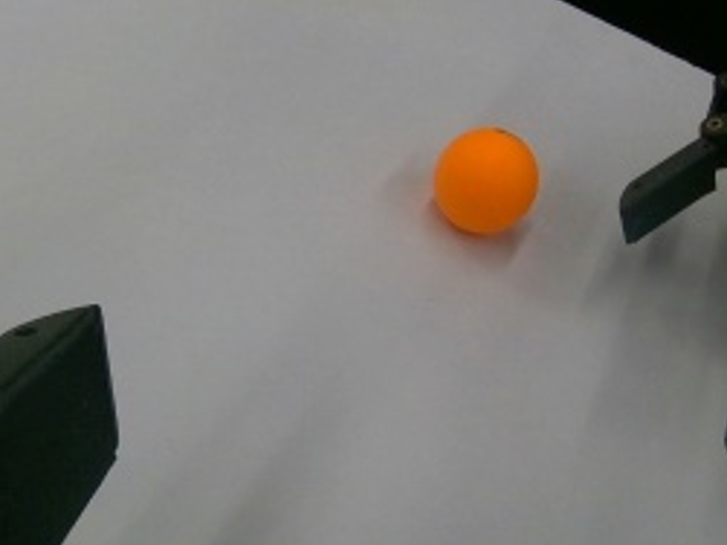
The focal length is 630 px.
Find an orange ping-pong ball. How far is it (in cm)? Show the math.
Position in the image: (488, 172)
Endpoints: (486, 129), (486, 233)
Apparent span = 233 - 129 = 104 px
Actual span: about 3.8 cm
Depth = focal length * actual span / apparent span = 630 * 3.8 / 104 = 23.0 cm
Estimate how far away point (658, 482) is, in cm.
20.7
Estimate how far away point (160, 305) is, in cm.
20.1
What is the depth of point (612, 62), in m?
0.361
